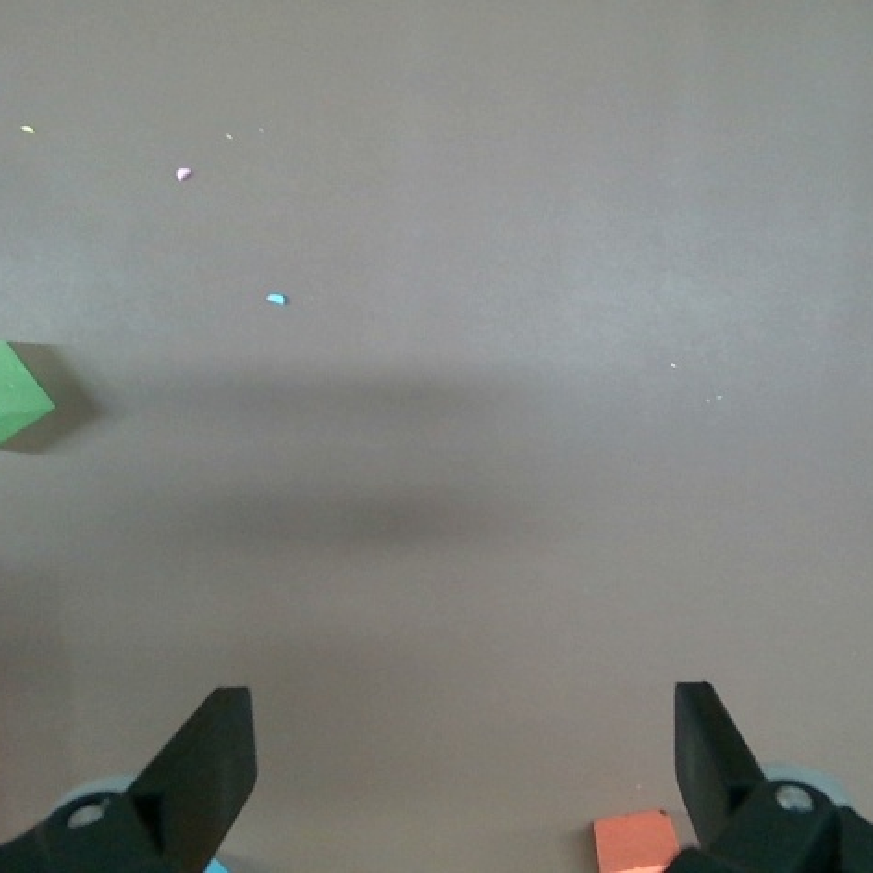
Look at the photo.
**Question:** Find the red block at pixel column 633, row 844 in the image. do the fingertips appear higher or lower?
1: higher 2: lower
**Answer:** 1: higher

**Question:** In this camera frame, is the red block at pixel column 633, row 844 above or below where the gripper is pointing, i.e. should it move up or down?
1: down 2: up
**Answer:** 1: down

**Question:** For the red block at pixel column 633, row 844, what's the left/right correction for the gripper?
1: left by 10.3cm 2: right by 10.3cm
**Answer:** 2: right by 10.3cm

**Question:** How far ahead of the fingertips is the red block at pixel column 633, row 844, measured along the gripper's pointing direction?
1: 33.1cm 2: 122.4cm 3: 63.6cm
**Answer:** 1: 33.1cm

